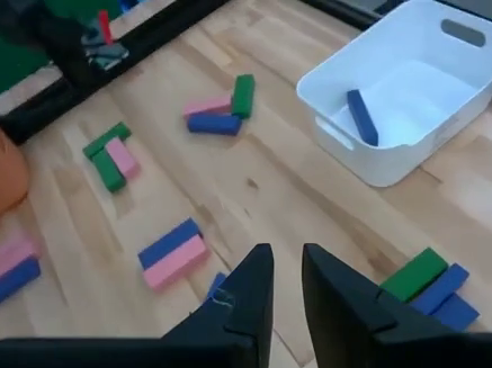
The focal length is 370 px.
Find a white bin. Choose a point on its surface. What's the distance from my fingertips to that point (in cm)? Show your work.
Where the fingertips would meet: pixel (294, 262), depth ≈ 10.9 cm
White bin: pixel (408, 84), depth ≈ 45.5 cm
Forward = object depth − fingertip depth = 45.5 − 10.9 = 34.6 cm
Right of the fingertips ≈ 17.6 cm
Down from the fingertips ≈ -16.2 cm
Total distance = √(forward² + right² + down²) = √(34.6² + 17.6² + (-16.2)²) = 42.1 cm
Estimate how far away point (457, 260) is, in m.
0.34
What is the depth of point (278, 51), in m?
0.56
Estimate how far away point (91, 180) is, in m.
0.53
